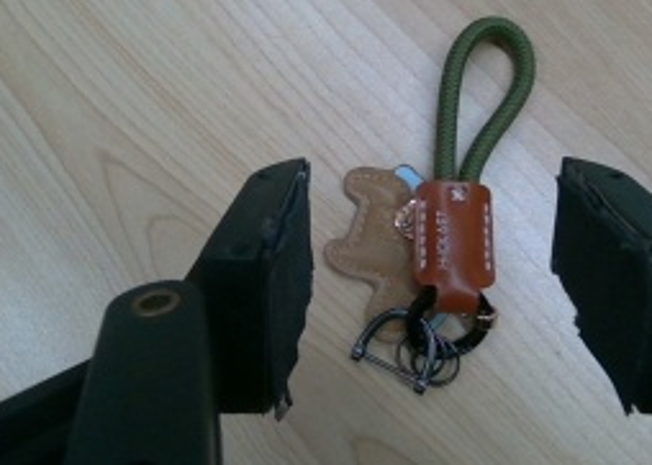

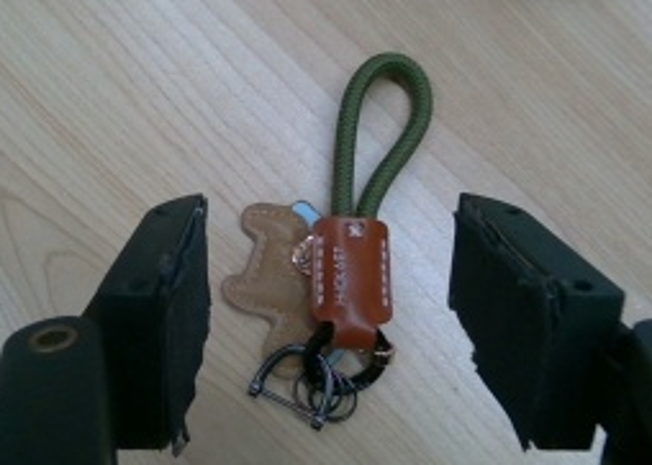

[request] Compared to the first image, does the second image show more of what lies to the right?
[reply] yes
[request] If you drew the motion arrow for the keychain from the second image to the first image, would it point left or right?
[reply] right
